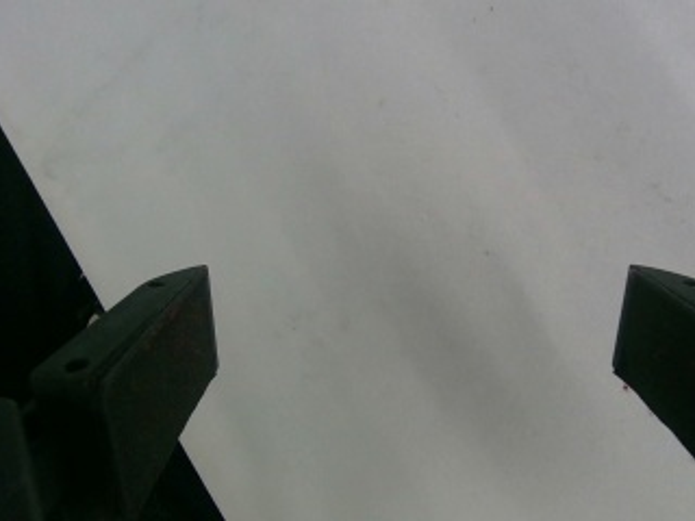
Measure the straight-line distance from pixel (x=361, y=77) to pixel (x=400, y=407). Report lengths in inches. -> I get 4.8in.
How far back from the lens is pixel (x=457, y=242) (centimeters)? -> Approximately 16.7cm.
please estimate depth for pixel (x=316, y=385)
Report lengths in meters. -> Maybe 0.181m.
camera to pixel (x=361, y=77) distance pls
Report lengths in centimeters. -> The camera is 17.2cm from pixel (x=361, y=77).
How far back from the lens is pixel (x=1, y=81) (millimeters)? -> Somewhere near 205mm.
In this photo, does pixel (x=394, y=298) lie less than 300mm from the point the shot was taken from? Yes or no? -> Yes.
